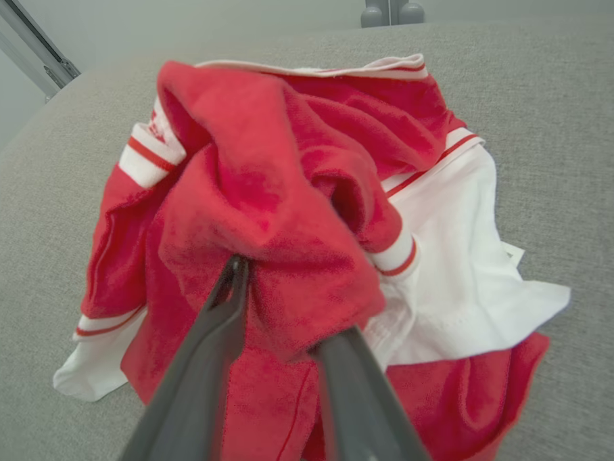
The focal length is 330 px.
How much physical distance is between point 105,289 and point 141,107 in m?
0.32

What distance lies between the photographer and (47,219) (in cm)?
30.1

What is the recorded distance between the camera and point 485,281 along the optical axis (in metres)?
0.16

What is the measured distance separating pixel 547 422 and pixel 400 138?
5.52 inches

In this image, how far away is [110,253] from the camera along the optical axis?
4.59 inches

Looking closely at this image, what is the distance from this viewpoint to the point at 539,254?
7.03 inches

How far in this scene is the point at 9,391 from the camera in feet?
0.74

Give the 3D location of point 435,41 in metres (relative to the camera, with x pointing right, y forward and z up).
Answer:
(0.112, 0.307, 0.165)

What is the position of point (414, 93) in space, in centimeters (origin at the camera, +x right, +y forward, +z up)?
(5.7, 18.7, 7.3)

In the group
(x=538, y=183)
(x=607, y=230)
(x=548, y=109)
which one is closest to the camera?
(x=607, y=230)

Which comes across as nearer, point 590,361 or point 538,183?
point 590,361

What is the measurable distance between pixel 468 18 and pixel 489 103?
45.0 cm

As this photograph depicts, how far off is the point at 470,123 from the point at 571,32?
13.4 centimetres

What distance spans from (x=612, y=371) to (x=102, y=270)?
20.9 centimetres

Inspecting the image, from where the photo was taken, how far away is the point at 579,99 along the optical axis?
0.23m

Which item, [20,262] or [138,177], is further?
[20,262]

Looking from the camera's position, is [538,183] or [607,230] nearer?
[607,230]

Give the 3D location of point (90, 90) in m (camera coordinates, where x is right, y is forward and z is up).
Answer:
(-0.319, 0.452, 0.209)

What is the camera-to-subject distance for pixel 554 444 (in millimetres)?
140

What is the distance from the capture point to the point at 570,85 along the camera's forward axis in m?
0.24

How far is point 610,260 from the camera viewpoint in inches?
6.71

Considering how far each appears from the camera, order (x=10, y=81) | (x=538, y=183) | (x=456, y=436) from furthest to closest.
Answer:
1. (x=10, y=81)
2. (x=538, y=183)
3. (x=456, y=436)

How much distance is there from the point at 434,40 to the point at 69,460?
1.404 ft
